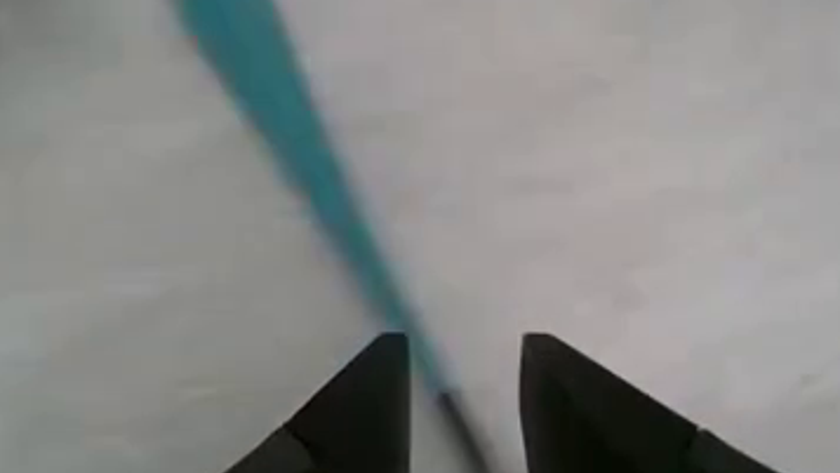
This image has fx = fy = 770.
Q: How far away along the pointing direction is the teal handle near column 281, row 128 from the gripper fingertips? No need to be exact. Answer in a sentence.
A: Projected onto the approach axis, the distance from the fingertips to the teal handle near column 281, row 128 comes to 6 cm.
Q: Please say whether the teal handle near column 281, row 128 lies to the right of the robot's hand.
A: no
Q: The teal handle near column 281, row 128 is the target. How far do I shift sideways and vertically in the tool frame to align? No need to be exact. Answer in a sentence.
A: Move the gripper 3 cm to the left and 2 cm up.
